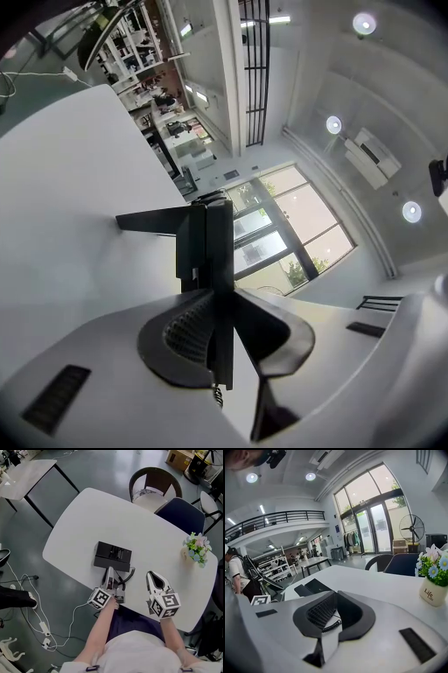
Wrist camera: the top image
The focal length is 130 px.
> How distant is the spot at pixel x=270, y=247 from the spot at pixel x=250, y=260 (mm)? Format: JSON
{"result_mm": 668}
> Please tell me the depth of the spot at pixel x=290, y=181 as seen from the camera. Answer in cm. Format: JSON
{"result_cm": 423.5}
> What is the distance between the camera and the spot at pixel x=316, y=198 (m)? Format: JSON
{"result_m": 3.908}
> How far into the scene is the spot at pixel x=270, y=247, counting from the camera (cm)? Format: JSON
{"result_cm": 352.7}
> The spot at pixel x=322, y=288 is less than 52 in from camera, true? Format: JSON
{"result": false}
